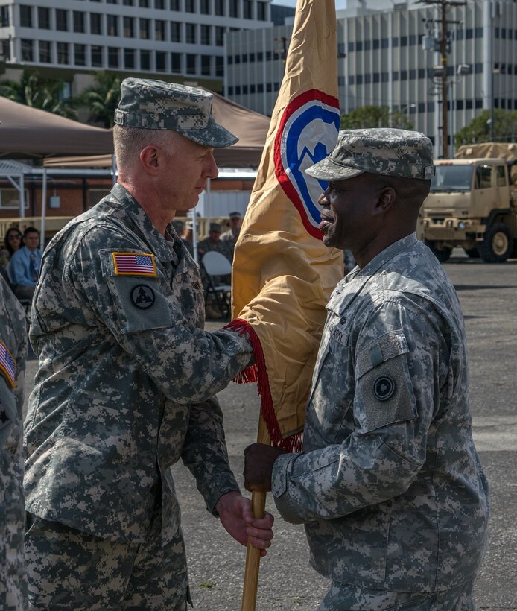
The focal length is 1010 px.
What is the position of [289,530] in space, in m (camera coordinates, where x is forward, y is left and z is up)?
(5.00, -0.15, -1.12)

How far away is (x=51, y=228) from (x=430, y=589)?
18.2 meters

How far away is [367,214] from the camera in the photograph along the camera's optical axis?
2389 millimetres

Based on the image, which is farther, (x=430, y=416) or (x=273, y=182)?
(x=273, y=182)

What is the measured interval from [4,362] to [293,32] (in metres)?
1.98

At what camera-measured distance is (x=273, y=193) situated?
3125 mm

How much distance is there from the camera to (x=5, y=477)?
5.25 feet

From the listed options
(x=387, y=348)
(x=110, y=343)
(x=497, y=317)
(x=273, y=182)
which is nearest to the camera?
(x=387, y=348)

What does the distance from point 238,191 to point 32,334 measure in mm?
25274

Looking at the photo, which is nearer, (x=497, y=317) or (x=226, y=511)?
(x=226, y=511)

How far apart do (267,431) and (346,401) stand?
1.75ft

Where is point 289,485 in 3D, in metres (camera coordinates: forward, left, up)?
(2.38, -0.07, -0.43)

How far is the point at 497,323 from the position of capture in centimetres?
1293

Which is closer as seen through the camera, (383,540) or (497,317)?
(383,540)

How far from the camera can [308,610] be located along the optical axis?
4.04m

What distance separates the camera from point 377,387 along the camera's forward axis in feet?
7.09

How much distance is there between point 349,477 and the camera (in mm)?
2203

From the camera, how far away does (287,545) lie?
477 cm

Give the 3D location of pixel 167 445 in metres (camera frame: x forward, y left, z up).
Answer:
(2.69, 0.24, -0.37)

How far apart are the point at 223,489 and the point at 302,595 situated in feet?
5.14

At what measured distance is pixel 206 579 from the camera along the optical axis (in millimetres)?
4375

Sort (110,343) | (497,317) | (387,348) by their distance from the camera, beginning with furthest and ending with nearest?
(497,317) → (110,343) → (387,348)

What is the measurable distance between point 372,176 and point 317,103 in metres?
0.88
